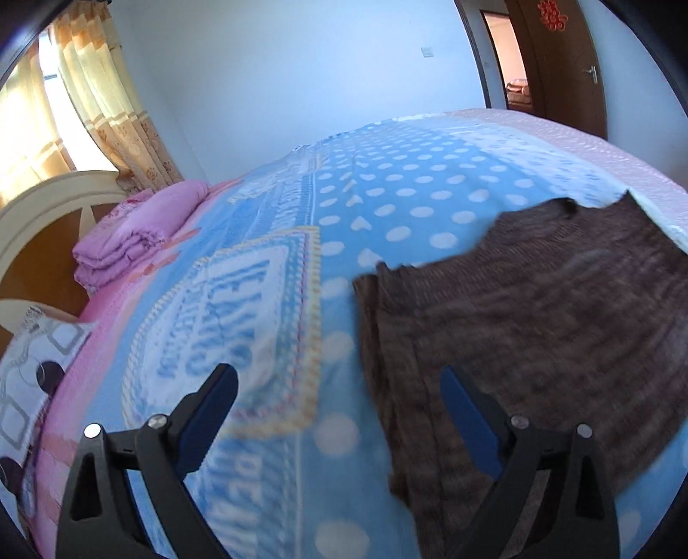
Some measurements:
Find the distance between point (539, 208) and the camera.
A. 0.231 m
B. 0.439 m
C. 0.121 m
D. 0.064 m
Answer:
A
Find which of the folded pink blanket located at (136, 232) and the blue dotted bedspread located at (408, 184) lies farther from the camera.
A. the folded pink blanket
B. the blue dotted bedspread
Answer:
A
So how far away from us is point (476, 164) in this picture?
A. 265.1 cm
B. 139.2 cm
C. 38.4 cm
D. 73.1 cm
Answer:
C
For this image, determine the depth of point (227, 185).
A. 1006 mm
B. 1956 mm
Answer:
A
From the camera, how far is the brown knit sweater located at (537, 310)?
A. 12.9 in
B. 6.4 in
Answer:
B
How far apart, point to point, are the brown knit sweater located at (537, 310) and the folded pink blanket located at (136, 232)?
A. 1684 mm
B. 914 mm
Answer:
B
